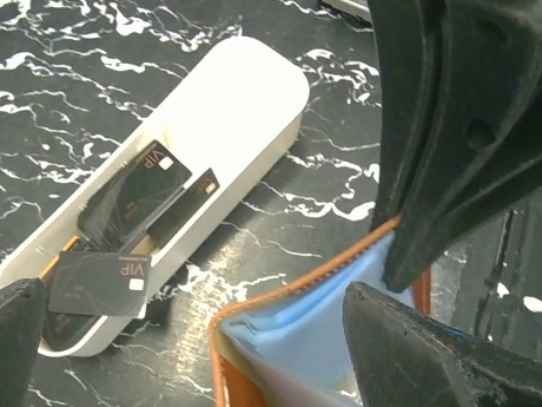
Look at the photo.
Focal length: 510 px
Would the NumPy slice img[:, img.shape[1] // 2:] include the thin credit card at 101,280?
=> No.
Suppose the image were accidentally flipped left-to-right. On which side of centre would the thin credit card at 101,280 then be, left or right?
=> Right.
